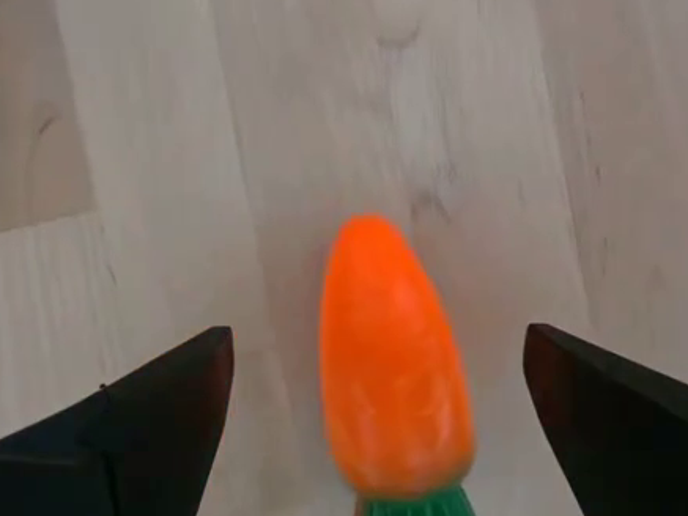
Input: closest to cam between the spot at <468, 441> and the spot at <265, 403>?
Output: the spot at <468, 441>
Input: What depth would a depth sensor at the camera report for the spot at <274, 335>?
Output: approximately 16.1 cm
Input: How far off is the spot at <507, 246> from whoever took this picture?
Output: approximately 16.0 cm
